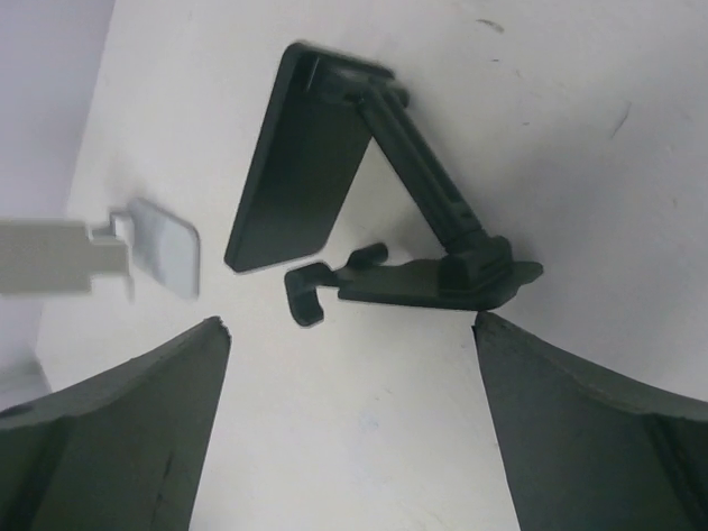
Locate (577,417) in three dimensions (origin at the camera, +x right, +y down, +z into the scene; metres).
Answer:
(0.042, 0.029, 0.081)

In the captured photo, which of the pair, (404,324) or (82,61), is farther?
(82,61)

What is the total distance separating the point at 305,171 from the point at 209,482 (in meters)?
0.350

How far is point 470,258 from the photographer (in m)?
0.157

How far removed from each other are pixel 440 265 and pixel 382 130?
6.2cm

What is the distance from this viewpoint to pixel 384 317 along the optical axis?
251mm

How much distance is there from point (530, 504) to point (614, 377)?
0.040 metres

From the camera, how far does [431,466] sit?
249 mm

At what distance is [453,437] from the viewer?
0.236m

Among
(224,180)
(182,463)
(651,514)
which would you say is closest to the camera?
(651,514)

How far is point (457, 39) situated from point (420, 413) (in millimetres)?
192

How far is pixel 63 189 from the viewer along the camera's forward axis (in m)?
0.512

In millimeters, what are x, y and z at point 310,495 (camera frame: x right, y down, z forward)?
(-33, 173, 325)

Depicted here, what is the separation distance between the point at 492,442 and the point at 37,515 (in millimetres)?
205

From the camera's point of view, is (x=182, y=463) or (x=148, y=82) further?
(x=148, y=82)

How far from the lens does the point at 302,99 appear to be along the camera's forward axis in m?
0.185

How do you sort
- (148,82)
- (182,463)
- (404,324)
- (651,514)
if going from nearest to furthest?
(651,514) → (182,463) → (404,324) → (148,82)

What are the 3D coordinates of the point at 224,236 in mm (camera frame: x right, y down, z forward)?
(-97, -22, 331)

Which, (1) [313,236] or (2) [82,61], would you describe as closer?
(1) [313,236]

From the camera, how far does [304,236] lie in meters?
0.248

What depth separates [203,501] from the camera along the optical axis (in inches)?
17.22

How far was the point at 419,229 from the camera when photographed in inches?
8.91

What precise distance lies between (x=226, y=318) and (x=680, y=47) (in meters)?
0.317
